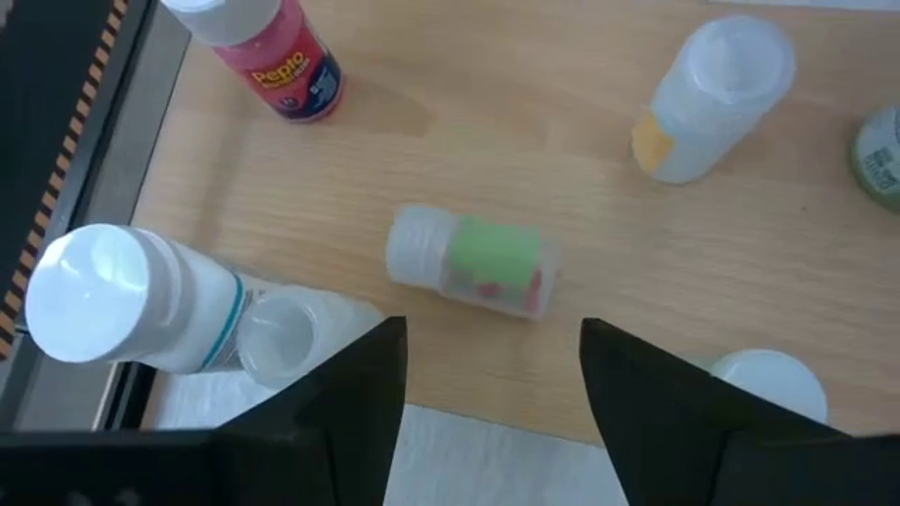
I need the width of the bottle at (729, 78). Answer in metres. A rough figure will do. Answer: Close to 0.03 m.
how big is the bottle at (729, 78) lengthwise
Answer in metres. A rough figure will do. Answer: Approximately 0.07 m.
